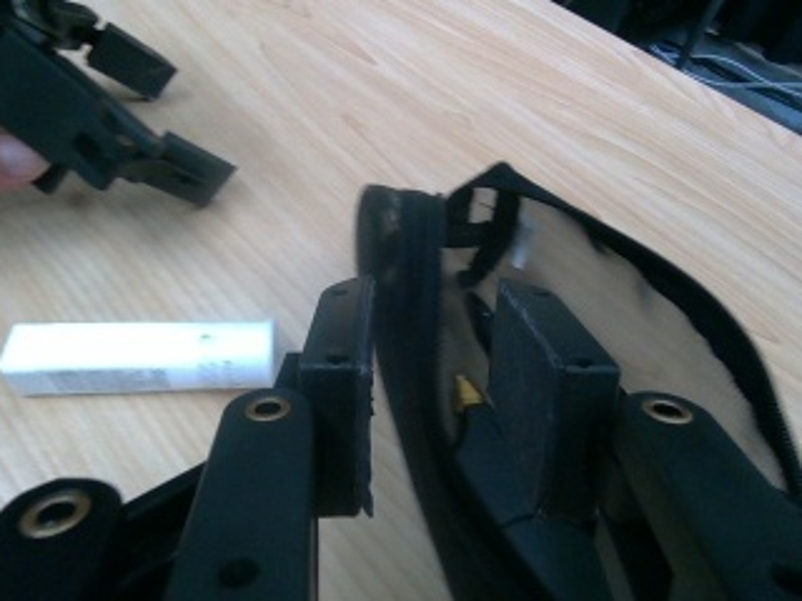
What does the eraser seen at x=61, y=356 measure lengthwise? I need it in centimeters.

roughly 9 centimeters

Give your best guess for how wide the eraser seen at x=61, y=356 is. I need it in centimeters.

roughly 2 centimeters

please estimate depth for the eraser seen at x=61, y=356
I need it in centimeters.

roughly 18 centimeters

